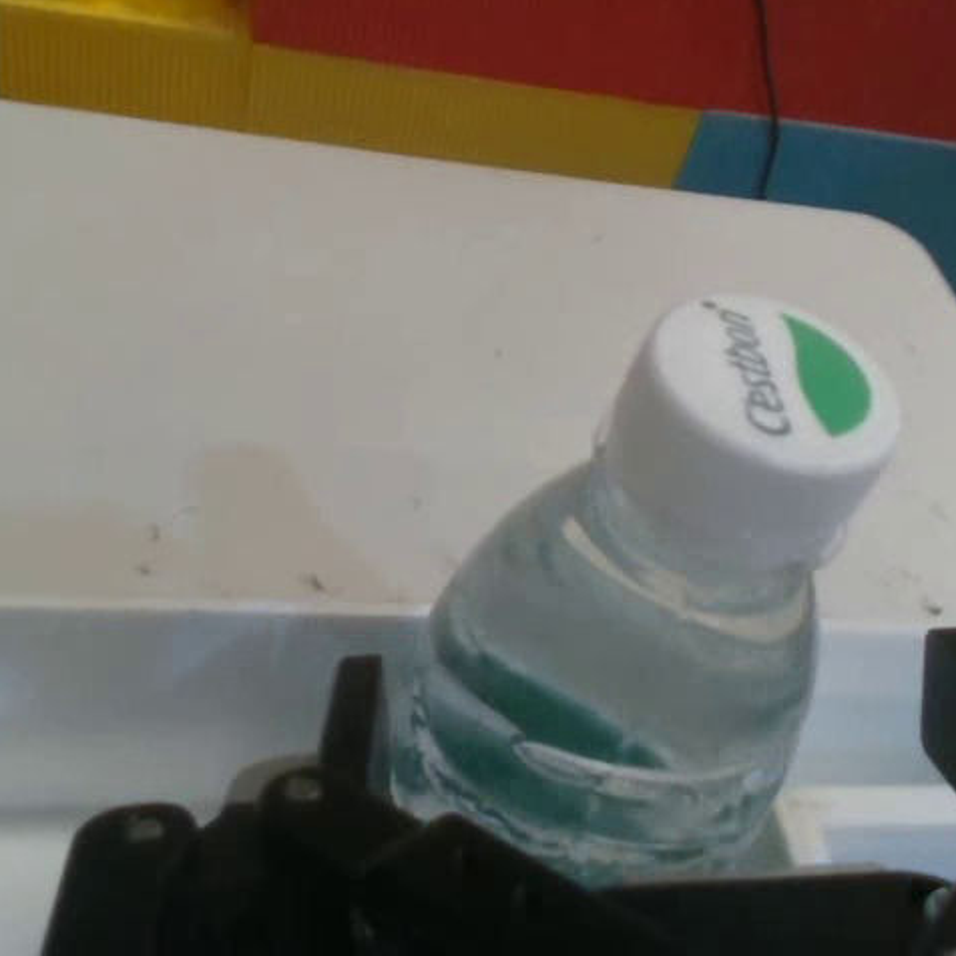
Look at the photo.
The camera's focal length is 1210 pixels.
If this photo were flipped left to right, would the bottle at 605,679 appear to the left or right of the white screw cap at 754,428?
=> right
If paint floods the photo upward from the bottom, does the bottle at 605,679 stay clear of it longer than the white screw cap at 754,428?
=> no
If this photo were mirrored top-to-bottom, would the white screw cap at 754,428 appear on the left or right of the bottle at 605,679?
=> right
